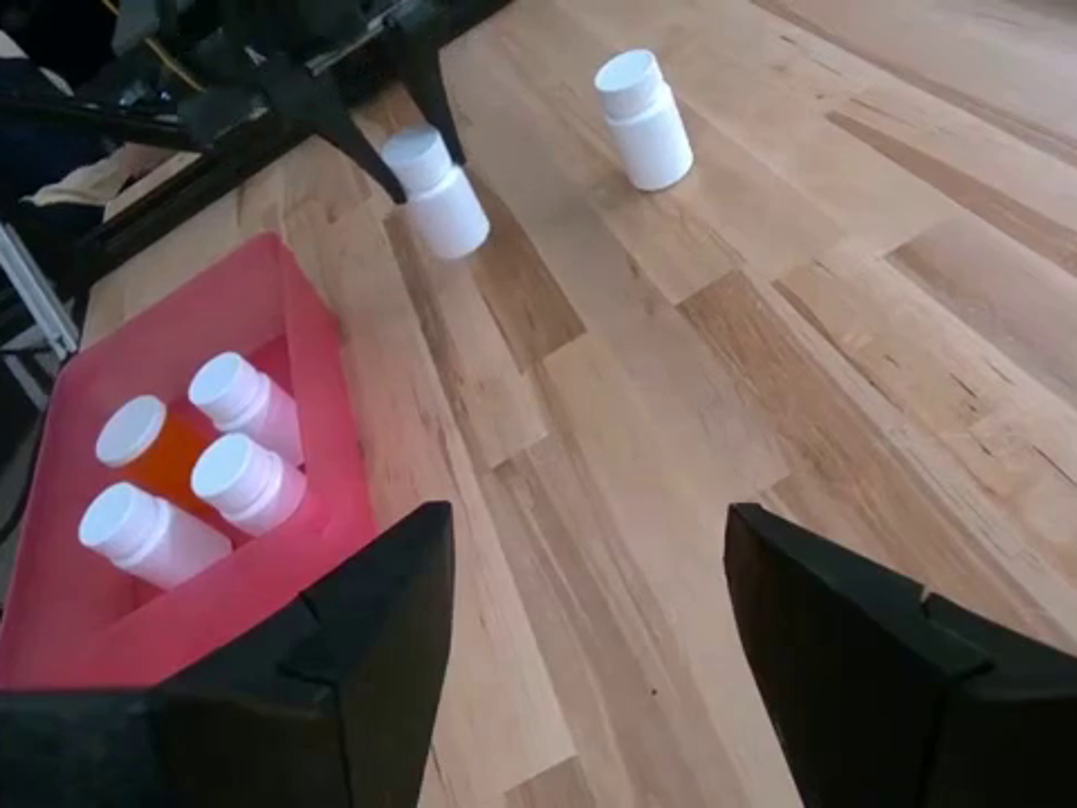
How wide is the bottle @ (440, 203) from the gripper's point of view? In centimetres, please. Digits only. 3.8
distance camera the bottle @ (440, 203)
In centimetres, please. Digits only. 41.5
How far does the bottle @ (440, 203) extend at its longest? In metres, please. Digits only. 0.079
